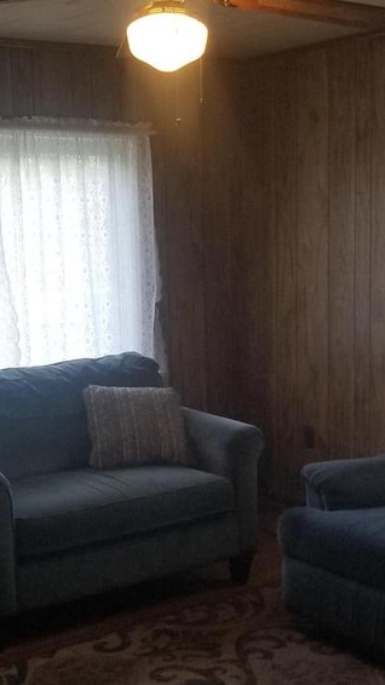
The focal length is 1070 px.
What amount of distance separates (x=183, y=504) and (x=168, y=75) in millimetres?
2314

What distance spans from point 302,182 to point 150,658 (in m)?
2.66

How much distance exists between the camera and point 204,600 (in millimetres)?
4288

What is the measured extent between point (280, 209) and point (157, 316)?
829mm

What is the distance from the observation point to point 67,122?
5095 mm

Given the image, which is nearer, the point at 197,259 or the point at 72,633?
the point at 72,633

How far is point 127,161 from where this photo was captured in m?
5.32

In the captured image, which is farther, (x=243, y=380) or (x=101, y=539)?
(x=243, y=380)

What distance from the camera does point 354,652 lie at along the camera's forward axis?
371 cm

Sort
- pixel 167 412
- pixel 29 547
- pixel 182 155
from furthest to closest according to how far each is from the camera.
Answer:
pixel 182 155 → pixel 167 412 → pixel 29 547

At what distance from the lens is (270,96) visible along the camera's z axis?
5.53 meters

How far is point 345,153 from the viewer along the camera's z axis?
516cm

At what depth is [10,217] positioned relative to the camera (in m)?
4.93

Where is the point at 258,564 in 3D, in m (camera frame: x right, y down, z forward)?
(0.30, 1.00, 4.76)

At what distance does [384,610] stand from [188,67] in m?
3.10

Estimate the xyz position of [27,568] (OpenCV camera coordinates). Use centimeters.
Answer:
(-61, 83, 386)

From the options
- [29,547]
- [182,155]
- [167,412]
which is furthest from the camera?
[182,155]

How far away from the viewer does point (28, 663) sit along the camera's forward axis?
3679 mm

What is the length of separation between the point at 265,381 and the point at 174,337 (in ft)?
1.78

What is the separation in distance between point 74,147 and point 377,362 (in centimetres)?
176

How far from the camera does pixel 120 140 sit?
17.4 ft

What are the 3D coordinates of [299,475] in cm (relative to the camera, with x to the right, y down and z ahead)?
(56, 69, 553)
